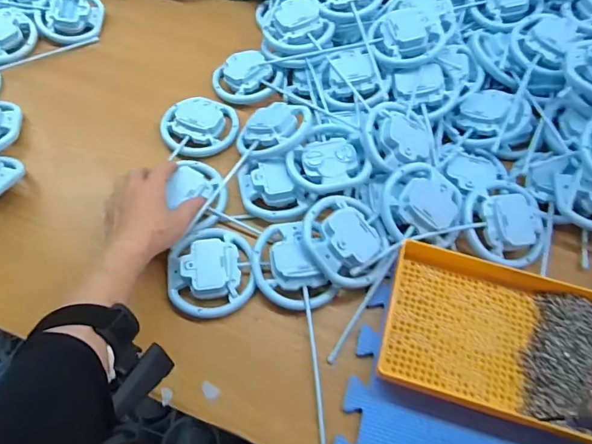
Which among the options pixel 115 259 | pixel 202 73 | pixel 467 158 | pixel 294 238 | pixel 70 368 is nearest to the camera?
pixel 70 368

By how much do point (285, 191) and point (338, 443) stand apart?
27.5 cm

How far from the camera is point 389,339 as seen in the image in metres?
0.460

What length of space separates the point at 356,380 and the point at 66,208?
0.406 m

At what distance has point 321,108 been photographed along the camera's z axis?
0.597m

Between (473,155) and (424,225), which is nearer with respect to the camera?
(424,225)

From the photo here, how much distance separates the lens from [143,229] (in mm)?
433

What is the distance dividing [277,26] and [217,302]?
0.401 meters

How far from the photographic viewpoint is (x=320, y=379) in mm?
449

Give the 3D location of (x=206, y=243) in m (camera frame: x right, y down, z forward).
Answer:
(-0.101, 0.024, 0.494)

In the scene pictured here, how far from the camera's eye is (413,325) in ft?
1.535

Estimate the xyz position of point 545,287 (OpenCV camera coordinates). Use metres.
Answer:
(0.271, 0.070, 0.481)

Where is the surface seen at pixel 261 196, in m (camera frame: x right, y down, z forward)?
(-0.043, -0.032, 0.540)

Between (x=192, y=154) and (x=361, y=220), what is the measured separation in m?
0.245

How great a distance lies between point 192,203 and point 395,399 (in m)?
0.303

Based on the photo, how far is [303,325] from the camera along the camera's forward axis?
0.478 metres

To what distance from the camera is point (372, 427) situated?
16.99 inches

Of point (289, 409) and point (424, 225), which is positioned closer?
point (289, 409)

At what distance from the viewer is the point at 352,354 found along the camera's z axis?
465mm

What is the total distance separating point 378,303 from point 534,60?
411 millimetres

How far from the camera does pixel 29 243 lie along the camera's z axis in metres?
0.533

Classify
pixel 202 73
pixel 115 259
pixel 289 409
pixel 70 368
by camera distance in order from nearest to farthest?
pixel 70 368 → pixel 115 259 → pixel 289 409 → pixel 202 73

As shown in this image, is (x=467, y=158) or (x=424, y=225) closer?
(x=424, y=225)
